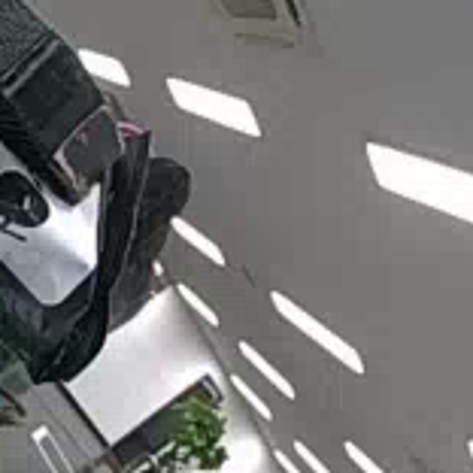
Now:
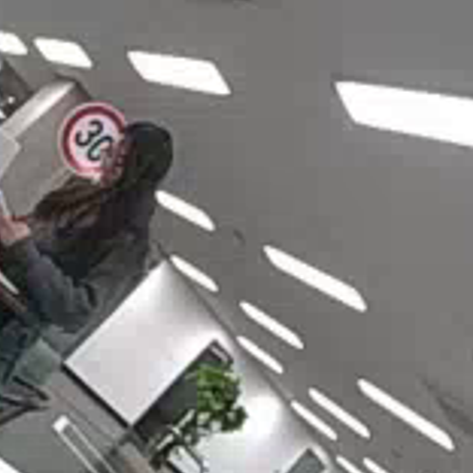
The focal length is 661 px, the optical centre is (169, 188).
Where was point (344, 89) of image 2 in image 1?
[373, 150]
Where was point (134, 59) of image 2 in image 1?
[172, 85]
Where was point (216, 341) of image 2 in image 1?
[209, 375]
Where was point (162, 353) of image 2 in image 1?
[152, 377]
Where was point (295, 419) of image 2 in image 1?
[276, 469]
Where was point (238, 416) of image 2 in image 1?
[218, 456]
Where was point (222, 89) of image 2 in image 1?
[254, 130]
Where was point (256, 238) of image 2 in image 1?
[265, 282]
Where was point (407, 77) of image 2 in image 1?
[439, 150]
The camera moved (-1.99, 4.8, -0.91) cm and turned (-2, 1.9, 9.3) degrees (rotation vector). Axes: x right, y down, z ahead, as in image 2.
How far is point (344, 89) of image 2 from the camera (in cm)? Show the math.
Same point in image 1: (373, 150)
Lens distortion: small
Without the rotation = (373, 150) rotated by (2, -1.9, -9.3) degrees = (339, 97)
Shift in y = 97 - 89 = 8 px, too small to triangulate
Depth by eye ≈ 334.2 cm
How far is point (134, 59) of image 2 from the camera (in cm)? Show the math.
Same point in image 1: (172, 85)
Lens distortion: small
Without the rotation = (172, 85) rotated by (2, -1.9, -9.3) degrees = (131, 64)
Shift in y = 64 - 59 = 5 px, too small to triangulate
Depth by eye ≈ 538.4 cm
